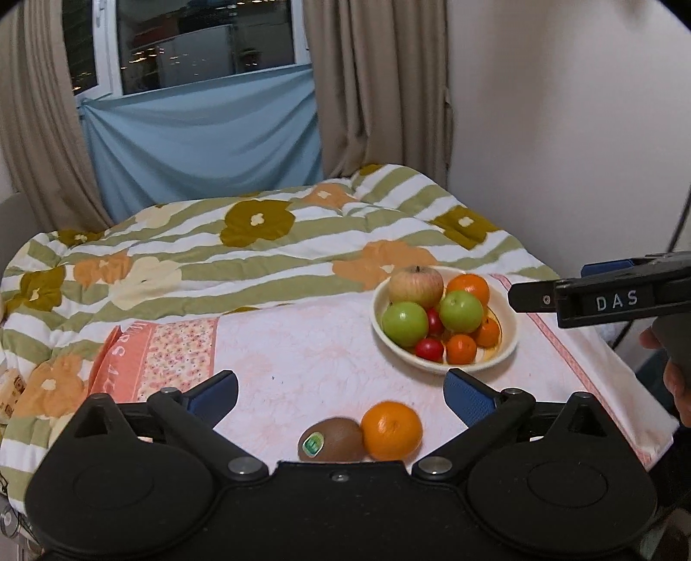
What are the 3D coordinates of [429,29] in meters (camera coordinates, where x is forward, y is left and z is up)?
(1.036, -0.406, 1.232)

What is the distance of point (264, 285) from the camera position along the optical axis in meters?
0.805

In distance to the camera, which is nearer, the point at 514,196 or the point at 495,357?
the point at 495,357

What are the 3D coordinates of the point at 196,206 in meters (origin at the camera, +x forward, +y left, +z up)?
(1.115, 0.553, 0.361)

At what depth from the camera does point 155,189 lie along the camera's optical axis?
1.337 metres

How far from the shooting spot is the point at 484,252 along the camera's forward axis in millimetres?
867

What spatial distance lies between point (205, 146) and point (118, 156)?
46.1 cm

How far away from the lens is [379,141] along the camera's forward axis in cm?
125.0

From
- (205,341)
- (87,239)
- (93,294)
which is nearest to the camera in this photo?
(205,341)

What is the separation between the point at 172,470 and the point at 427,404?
31.2 centimetres

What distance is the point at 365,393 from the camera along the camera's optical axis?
0.344 metres

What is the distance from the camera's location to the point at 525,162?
975mm

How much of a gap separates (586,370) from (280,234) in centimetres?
85.9

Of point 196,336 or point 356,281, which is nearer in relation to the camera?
point 196,336

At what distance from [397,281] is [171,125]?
55.48 inches

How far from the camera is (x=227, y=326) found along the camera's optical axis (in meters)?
0.439

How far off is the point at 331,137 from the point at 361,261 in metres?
0.738

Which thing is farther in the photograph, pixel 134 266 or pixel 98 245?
pixel 98 245

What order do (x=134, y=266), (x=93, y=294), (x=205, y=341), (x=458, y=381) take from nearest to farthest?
(x=458, y=381)
(x=205, y=341)
(x=93, y=294)
(x=134, y=266)

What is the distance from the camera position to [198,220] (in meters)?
1.064

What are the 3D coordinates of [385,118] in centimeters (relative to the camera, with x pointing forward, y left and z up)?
(120.8, -19.2, 77.2)

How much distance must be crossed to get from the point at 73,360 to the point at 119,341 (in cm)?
43.8

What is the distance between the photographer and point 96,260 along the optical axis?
34.75 inches
